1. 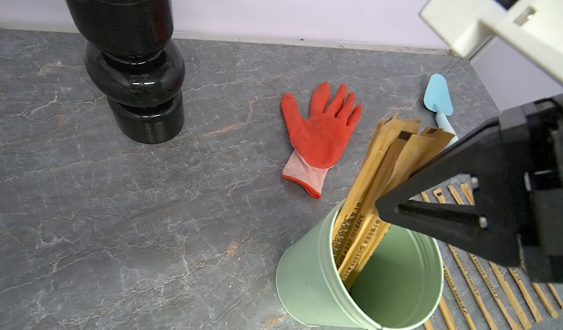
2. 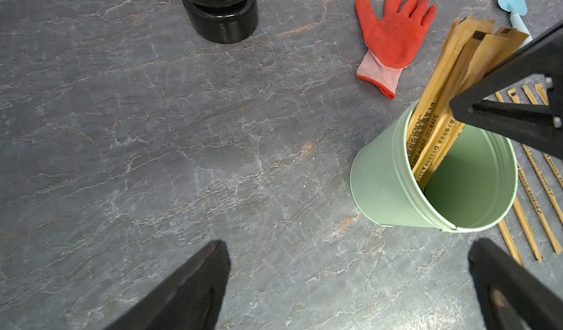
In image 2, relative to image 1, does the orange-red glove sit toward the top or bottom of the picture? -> Top.
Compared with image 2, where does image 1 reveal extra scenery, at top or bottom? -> Top.
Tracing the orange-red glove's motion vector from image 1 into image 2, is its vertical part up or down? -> Up.
